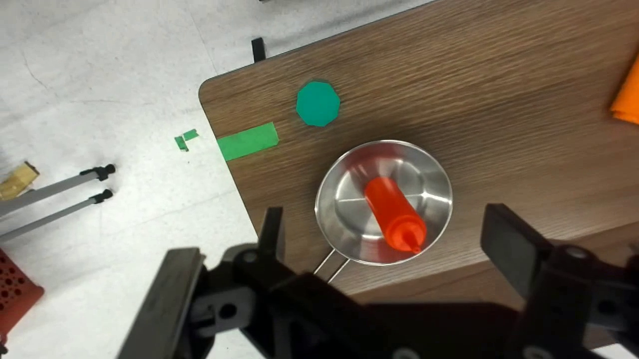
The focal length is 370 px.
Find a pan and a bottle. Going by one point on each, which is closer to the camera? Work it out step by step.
Pan: pixel (345, 202), depth ≈ 39.1 cm
Bottle: pixel (393, 211), depth ≈ 31.8 cm
Compare the depths: 31.8 < 39.1
Closer: bottle
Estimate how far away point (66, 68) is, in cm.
100.4
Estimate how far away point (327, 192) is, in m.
0.377
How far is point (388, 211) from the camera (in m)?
0.322
